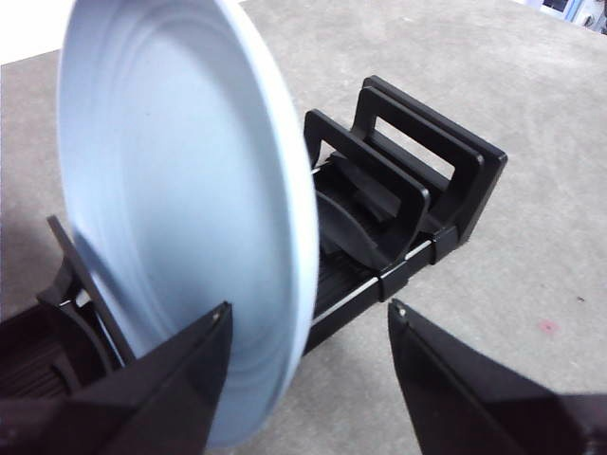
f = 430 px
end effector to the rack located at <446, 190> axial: 15.8 centimeters
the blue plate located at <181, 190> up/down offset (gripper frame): Up 2.7 centimeters
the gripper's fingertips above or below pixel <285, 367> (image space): Above
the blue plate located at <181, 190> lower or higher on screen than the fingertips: Higher
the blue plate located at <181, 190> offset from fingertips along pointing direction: 4.5 centimeters
